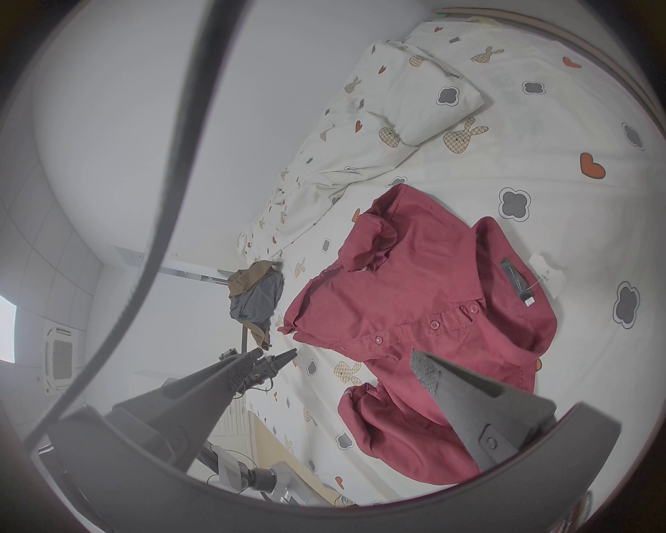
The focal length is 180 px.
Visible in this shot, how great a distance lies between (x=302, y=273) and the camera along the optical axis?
0.650 meters

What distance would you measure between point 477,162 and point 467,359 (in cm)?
29.2

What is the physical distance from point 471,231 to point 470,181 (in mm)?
104

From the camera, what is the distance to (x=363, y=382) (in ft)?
1.037

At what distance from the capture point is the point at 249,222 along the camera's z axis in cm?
142.9

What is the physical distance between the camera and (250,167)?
959 mm

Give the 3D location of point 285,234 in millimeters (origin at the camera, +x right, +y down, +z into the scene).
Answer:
(-226, -158, 844)

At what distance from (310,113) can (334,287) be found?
841 mm

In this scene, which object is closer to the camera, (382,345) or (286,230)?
(382,345)

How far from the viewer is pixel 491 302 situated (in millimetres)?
170

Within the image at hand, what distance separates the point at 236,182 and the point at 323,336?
3.742ft

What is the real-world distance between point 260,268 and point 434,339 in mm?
798

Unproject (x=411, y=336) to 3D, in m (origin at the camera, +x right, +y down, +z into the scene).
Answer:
(0.122, 0.107, 0.254)

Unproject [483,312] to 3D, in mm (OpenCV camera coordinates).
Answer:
(176, 53, 168)

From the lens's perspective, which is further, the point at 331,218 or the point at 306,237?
the point at 306,237

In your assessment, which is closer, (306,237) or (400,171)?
(400,171)

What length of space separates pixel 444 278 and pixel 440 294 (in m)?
0.024

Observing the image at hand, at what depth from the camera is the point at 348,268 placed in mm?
349

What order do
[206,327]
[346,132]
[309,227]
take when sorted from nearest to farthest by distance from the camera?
[346,132]
[309,227]
[206,327]

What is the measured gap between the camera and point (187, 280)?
2762mm

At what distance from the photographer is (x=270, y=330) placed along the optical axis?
33.09 inches

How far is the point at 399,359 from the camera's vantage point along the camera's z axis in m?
0.264

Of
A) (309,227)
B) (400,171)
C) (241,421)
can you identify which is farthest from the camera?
(241,421)
